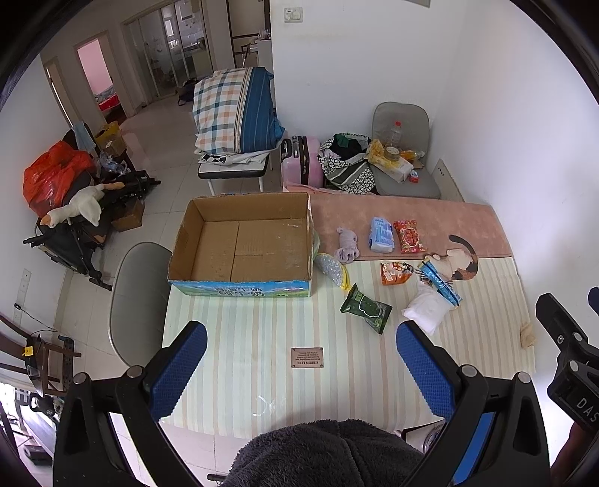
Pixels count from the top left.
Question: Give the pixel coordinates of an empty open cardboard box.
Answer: (243, 239)

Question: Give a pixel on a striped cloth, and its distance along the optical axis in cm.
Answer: (262, 337), 48.8 cm

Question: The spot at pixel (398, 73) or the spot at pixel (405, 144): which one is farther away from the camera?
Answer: The spot at pixel (405, 144).

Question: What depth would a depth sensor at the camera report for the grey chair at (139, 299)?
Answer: 46.3 cm.

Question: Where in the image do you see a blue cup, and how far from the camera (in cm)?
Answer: I can't answer that: there isn't a blue cup in the photo.

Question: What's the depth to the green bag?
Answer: 47.9 cm.

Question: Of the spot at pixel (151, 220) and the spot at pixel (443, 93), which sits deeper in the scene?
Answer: The spot at pixel (151, 220).

